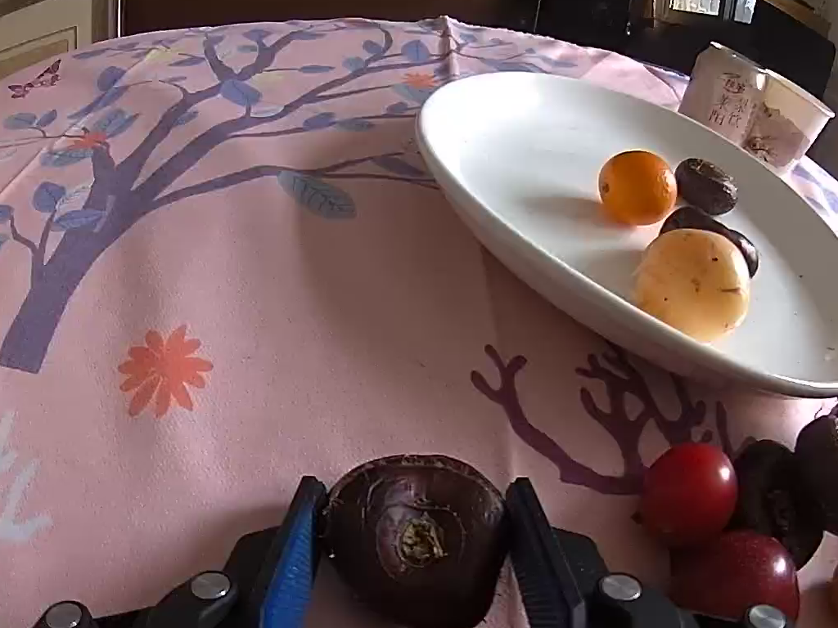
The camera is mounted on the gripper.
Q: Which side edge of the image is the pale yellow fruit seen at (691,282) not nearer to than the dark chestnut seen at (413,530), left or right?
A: Left.
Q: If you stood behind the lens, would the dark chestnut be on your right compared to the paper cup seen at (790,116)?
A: No.
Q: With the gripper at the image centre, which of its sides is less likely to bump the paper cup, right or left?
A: Left.
